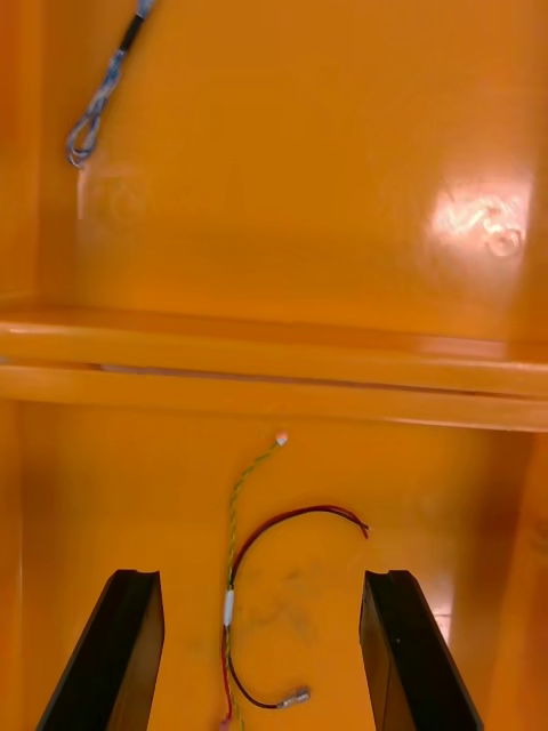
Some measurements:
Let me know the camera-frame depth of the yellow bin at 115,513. 26.0 cm
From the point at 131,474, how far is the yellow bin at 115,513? 2.6 cm
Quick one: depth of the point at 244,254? 24.3 cm
